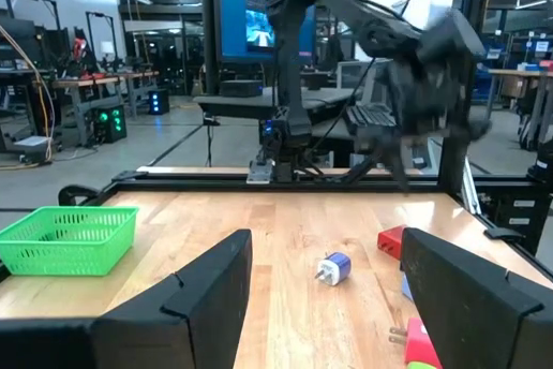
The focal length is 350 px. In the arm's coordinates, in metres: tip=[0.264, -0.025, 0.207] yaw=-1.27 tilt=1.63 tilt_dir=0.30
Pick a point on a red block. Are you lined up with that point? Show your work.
Red block: pixel (389, 241)
Going straight down, the gripper lands: below the picture
Offset right in the picture ≈ 0.134 m
Offset up in the picture ≈ 0.375 m
Picture right, in the arm's axes = (cos(yaw), sin(yaw)) = (cos(-1.27), sin(-1.27)) = (0.296, -0.955)
Picture up, in the arm's axes = (-sin(yaw), cos(yaw)) = (0.955, 0.296)
Move = offset right · picture right + offset up · picture up = 0.134 · (0.296, -0.955) + 0.375 · (0.955, 0.296) = (0.398, -0.017) m
New position = tip + move = (0.264, -0.025) + (0.398, -0.017) = (0.662, -0.042) m
Length of the move = √(0.398² + (-0.017)²) = 0.398 m
Lined up (within 0.02 m)? 0.398 ≥ 0.02, so no
